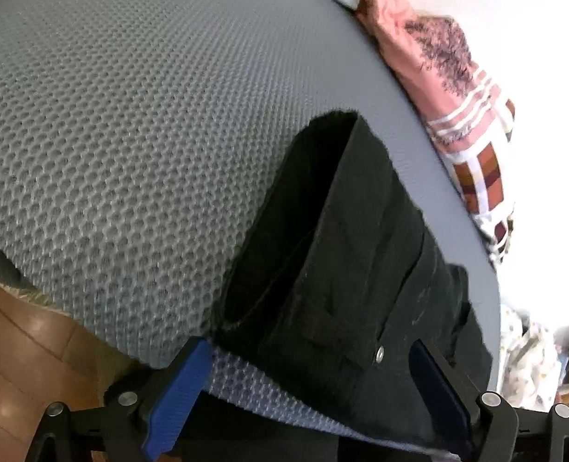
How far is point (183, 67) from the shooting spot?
0.495 ft

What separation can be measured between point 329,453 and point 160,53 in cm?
29.6

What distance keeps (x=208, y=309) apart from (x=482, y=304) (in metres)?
0.634

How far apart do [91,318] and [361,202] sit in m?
0.139

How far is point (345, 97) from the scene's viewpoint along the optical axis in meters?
0.278

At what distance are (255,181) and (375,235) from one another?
7.7 centimetres

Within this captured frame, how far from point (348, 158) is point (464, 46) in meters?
0.565

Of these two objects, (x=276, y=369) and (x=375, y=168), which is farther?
(x=375, y=168)

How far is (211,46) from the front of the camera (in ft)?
0.558

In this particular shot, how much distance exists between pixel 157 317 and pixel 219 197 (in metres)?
0.071

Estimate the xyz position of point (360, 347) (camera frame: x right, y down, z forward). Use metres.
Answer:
(0.037, 0.058, 0.130)

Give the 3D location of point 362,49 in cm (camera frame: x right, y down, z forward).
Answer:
(11.3, -28.9, 36.9)

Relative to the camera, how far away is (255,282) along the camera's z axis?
0.134 meters

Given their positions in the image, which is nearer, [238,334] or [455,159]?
[238,334]

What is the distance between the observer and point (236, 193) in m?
0.158

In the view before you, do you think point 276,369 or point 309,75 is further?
point 309,75

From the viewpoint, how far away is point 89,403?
1.377ft

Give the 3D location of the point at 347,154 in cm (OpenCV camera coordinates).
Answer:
(3.2, -4.0, 14.2)

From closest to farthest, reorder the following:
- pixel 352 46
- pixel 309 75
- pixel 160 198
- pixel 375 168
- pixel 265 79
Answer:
pixel 160 198, pixel 375 168, pixel 265 79, pixel 309 75, pixel 352 46

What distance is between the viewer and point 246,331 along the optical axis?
4.41 inches

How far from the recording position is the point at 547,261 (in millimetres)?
711

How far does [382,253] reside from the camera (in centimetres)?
15.4

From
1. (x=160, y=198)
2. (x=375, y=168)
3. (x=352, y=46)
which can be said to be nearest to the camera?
(x=160, y=198)
